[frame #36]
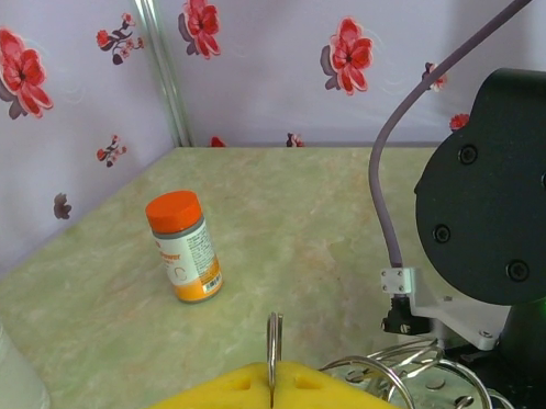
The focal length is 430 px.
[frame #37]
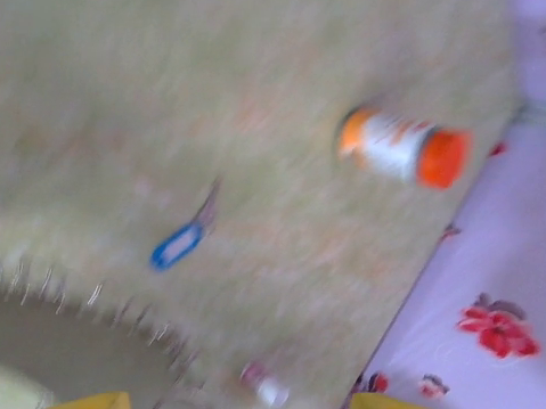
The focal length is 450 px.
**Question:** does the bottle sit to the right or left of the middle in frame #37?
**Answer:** Right.

